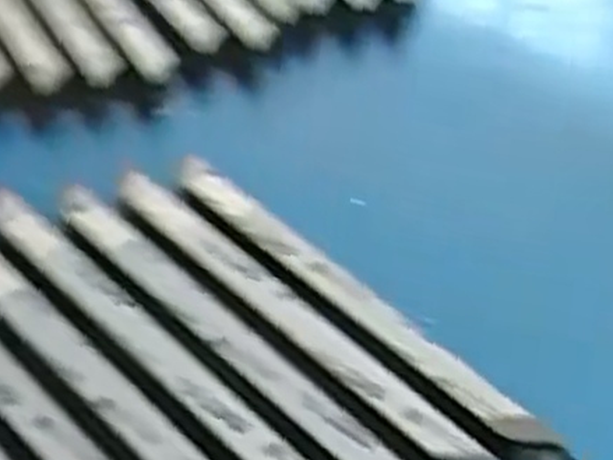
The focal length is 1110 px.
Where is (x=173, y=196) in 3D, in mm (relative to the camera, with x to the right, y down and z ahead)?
(-145, -36, 1229)

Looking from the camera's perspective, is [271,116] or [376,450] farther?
[271,116]

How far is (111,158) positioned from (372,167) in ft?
1.12

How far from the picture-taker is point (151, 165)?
1.30 metres

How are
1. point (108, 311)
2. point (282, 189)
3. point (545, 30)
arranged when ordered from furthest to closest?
1. point (545, 30)
2. point (282, 189)
3. point (108, 311)

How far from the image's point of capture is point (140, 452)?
949mm

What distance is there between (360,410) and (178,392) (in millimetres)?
167

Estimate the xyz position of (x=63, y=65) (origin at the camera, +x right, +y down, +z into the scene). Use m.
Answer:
(-0.293, -0.197, 1.367)

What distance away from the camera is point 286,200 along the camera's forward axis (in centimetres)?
142.0

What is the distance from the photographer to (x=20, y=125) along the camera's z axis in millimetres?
1367

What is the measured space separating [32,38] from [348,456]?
28.76 inches

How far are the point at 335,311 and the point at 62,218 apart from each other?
31.7cm

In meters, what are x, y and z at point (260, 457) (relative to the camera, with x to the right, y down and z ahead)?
(-0.040, 0.196, 0.946)

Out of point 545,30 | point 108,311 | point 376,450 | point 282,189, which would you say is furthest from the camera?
point 545,30

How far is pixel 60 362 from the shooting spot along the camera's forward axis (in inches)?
40.50

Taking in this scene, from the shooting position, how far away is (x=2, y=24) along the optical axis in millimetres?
1445

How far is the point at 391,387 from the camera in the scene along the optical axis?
3.338 feet

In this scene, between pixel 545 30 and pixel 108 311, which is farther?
pixel 545 30

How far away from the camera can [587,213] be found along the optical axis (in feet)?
4.75

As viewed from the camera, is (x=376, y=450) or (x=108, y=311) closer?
(x=376, y=450)

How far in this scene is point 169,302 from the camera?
1.09 metres

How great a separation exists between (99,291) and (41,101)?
372 mm

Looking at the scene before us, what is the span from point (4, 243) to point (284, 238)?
28.5 centimetres
